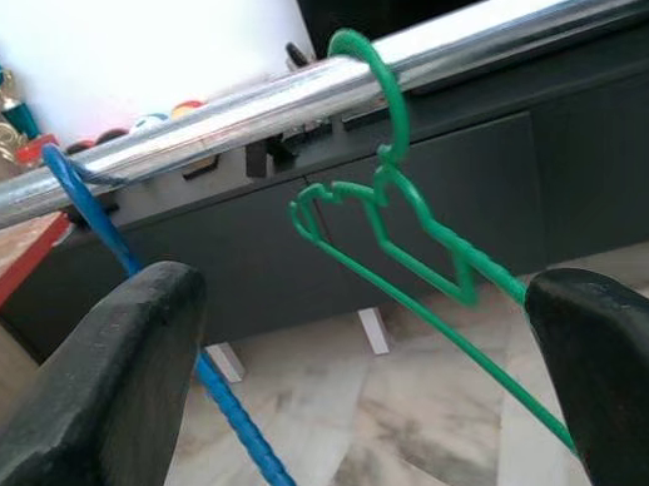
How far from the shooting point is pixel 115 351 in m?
0.066

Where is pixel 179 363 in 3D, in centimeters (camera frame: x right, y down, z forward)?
(-2.4, 2.0, 8.5)

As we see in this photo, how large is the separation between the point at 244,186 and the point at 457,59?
0.724 m

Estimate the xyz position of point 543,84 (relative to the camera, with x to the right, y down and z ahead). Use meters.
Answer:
(0.356, -0.257, 0.816)

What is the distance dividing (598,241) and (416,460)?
1.722 ft

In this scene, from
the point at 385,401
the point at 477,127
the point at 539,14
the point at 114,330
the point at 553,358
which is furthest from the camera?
the point at 385,401

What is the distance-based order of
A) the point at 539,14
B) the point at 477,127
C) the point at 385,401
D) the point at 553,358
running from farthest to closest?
the point at 385,401 → the point at 477,127 → the point at 539,14 → the point at 553,358

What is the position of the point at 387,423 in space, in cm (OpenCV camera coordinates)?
(13.1, 37.4, 103.1)

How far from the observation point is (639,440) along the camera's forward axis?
6.8 cm

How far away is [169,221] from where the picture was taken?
0.924 m

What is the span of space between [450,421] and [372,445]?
162mm

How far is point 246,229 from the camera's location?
3.034ft

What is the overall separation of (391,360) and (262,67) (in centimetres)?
73.4

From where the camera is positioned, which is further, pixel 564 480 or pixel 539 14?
pixel 564 480

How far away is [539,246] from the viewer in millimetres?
901

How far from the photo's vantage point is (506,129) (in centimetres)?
80.7

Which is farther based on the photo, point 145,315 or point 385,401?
point 385,401

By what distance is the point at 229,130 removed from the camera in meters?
0.208

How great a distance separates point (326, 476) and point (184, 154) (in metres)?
0.913

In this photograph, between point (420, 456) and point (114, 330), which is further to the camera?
point (420, 456)

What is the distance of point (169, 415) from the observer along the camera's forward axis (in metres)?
0.081

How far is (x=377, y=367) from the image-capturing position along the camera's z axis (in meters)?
1.165

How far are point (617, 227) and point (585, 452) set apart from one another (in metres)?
0.929
